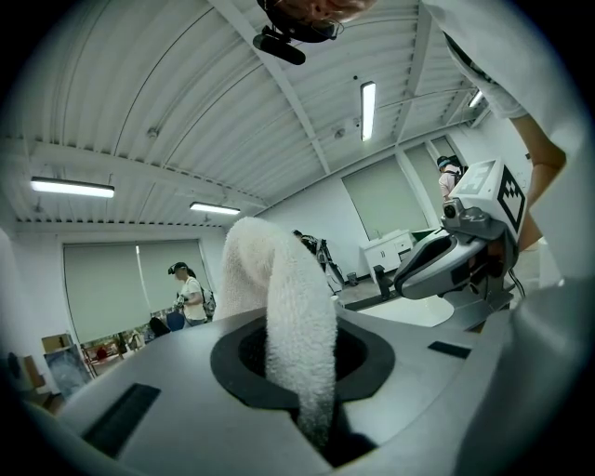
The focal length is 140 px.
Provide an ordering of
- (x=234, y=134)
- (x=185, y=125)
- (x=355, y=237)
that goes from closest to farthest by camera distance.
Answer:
(x=185, y=125)
(x=234, y=134)
(x=355, y=237)

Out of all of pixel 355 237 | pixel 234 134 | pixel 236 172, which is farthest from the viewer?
pixel 355 237

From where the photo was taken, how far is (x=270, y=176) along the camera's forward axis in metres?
3.127

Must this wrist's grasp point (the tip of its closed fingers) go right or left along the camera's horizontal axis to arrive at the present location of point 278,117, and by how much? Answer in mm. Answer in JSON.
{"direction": "left", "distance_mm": 299}

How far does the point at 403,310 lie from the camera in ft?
1.997

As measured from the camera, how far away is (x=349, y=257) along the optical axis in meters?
3.657

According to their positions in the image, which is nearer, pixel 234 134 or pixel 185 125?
pixel 185 125

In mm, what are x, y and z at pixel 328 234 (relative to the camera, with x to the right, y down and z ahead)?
(834, -49, 3819)

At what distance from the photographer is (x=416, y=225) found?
3.059m

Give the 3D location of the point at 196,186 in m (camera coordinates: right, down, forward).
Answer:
(-1.867, -0.922, 2.174)

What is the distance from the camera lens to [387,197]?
10.765 ft

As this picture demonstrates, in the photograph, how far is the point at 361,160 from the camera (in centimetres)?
339.2

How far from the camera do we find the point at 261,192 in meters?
3.784

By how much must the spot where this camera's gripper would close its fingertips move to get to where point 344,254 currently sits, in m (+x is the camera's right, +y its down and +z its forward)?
(1.243, 0.431, 3.587)

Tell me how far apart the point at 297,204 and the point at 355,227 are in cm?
175.2

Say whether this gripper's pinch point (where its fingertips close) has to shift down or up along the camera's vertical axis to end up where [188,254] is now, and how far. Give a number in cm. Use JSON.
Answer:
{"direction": "down", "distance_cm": 50.9}

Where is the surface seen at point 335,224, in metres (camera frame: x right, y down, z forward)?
(1.002, -0.328, 3.753)

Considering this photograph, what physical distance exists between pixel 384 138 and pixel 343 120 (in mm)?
1630

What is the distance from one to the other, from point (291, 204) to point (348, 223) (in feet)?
5.710

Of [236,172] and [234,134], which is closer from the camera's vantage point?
[234,134]

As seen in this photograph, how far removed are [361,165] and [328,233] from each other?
2.117 meters

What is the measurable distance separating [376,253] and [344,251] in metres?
0.868

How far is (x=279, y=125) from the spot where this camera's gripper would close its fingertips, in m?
2.493

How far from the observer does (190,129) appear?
1273 millimetres

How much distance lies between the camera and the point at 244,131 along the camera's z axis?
1.713 m

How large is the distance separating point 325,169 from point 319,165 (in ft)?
0.735

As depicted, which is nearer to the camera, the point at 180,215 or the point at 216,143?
the point at 216,143
